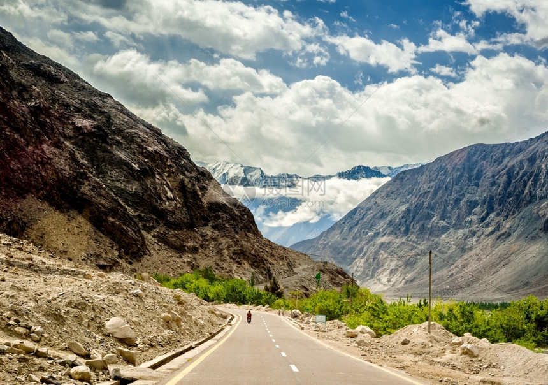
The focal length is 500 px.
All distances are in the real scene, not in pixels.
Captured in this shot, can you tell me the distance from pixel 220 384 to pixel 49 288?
1035 centimetres

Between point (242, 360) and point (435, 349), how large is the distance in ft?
31.0

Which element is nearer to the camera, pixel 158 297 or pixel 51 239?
pixel 158 297

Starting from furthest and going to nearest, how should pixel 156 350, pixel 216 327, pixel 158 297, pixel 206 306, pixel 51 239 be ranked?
1. pixel 51 239
2. pixel 206 306
3. pixel 216 327
4. pixel 158 297
5. pixel 156 350

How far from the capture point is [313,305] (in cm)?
6962

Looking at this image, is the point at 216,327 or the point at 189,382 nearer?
the point at 189,382

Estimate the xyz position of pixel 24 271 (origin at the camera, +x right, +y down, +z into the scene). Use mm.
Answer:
(-13355, 4213, 26688)

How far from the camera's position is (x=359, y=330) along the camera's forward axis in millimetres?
29797

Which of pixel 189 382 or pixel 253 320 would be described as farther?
pixel 253 320

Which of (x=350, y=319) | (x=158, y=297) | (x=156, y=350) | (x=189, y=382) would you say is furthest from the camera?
(x=350, y=319)

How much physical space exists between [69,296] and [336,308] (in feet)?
134

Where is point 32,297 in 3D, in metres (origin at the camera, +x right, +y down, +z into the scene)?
(-6.19, 2.70, 12.76)

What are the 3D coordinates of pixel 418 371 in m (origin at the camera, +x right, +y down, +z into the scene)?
(4.46, 5.50, 15.34)

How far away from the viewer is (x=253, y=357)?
56.1 feet

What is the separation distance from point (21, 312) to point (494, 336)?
25.7m

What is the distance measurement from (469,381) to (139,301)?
1144 cm

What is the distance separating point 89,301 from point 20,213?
6992cm

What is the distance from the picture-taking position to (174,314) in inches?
791

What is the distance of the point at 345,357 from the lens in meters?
18.5

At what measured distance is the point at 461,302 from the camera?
29.3 m

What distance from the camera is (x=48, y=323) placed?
11117mm

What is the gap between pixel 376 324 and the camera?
3434cm

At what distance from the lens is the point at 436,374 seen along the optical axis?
1466cm
